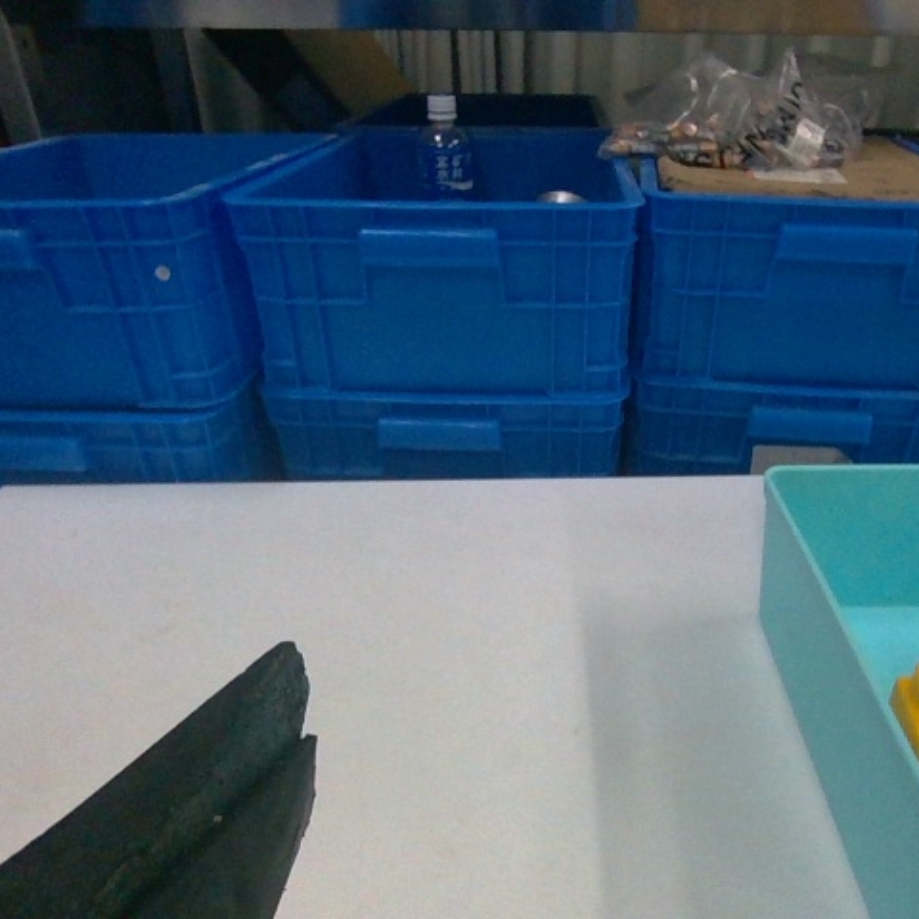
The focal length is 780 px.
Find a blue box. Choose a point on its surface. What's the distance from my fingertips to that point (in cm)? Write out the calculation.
Where the fingertips would meet: at (630, 653), depth ≈ 10.0 cm
Blue box: at (387, 288), depth ≈ 59.9 cm
Forward = object depth − fingertip depth = 59.9 − 10.0 = 49.9 cm
Right of the fingertips ≈ -14.4 cm
Down from the fingertips ≈ -17.0 cm
Distance = √(forward² + right² + down²) = √(49.9² + (-14.4)² + (-17.0)²) = 54.6 cm
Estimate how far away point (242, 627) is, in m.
0.479
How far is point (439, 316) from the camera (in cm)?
61.2
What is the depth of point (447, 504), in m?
0.597
